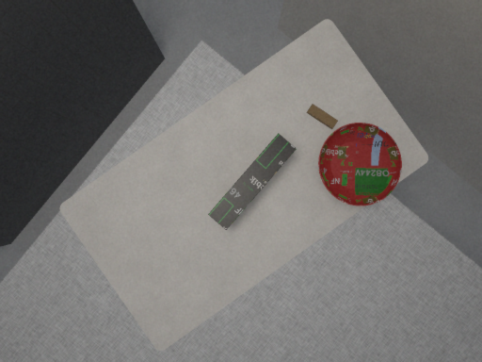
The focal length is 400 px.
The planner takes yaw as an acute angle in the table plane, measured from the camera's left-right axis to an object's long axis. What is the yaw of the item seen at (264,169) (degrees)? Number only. 49
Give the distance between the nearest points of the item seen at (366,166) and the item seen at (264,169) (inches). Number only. 1.9
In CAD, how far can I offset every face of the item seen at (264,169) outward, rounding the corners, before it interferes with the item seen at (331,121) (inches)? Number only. 3.1
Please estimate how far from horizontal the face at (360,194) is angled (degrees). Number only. 40
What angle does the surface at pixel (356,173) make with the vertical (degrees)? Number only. 90
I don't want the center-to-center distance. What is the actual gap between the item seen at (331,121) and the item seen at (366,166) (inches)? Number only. 0.7
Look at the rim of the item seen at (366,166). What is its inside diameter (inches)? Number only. 6.1
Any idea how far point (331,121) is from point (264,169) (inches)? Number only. 7.1
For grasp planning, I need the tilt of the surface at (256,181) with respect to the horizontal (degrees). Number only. 0
